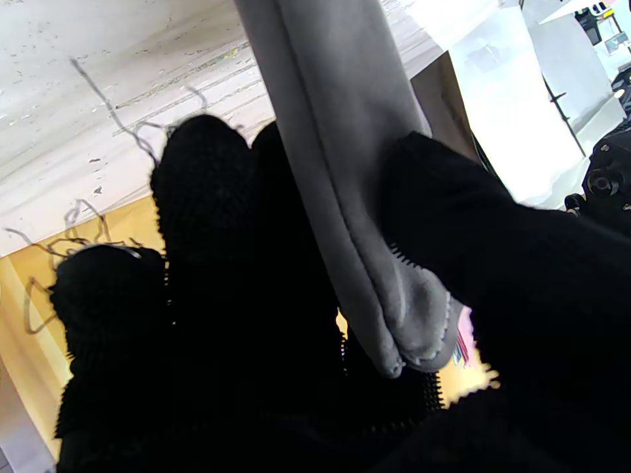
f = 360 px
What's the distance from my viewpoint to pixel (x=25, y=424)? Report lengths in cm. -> 38.6 centimetres
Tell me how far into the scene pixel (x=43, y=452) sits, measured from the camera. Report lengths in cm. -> 38.8 centimetres
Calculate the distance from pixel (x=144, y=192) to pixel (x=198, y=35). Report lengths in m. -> 0.342 metres
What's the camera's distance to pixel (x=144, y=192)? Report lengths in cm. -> 53.7 centimetres
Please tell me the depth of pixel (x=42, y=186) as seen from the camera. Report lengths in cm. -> 33.1 centimetres
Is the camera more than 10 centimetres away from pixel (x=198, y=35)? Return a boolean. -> true
